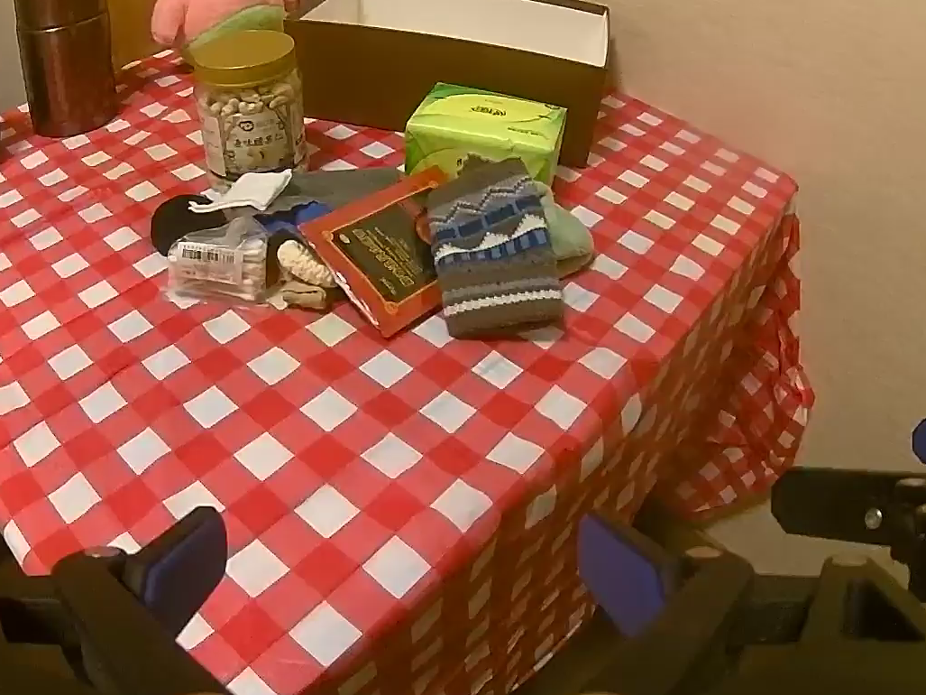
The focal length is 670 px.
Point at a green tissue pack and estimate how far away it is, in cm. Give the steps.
Position in the image: (457, 123)
Opposite edges: (406, 126), (560, 142)
Size in the image = sqrt((560 - 406)^2 + (142 - 126)^2) = 155 px
True size: about 13.3 cm
Depth = focal length * true size / size in the image = 670 * 13.3 / 155 = 57.5 cm
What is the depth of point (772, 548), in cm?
101.8
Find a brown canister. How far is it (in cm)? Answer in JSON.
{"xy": [61, 17], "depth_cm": 60.0}
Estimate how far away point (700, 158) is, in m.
0.72
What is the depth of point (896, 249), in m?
0.65
